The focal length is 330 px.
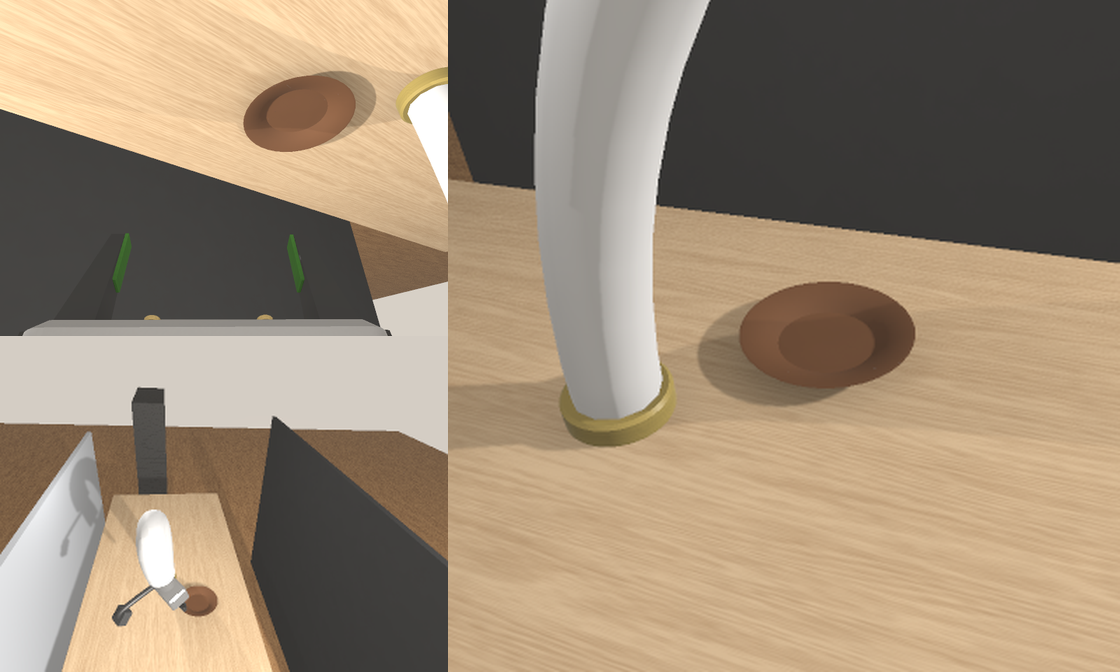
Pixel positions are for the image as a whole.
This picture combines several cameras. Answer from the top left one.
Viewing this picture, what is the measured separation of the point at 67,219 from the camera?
0.710m

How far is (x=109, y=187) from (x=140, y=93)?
0.446 metres

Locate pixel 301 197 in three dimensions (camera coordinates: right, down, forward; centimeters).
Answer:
(16.1, 6.0, 68.1)

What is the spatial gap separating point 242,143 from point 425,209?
52.5cm

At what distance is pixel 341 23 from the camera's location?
354mm

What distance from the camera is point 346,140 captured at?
529mm

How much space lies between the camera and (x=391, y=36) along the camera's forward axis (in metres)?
0.370

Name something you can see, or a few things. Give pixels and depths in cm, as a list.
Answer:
- plate (299, 113): 46.3 cm

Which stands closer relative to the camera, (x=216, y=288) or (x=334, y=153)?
(x=334, y=153)

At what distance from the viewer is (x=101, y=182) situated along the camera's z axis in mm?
801

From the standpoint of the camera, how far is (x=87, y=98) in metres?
0.423

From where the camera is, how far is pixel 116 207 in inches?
31.15

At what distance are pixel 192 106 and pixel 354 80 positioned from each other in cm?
21.5

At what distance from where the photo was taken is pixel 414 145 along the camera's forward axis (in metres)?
0.550

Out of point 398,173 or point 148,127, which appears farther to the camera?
point 398,173

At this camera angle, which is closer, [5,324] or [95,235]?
[5,324]

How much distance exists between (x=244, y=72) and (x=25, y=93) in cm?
27.5

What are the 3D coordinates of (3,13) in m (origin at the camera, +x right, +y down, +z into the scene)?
(-0.218, -0.153, 0.324)
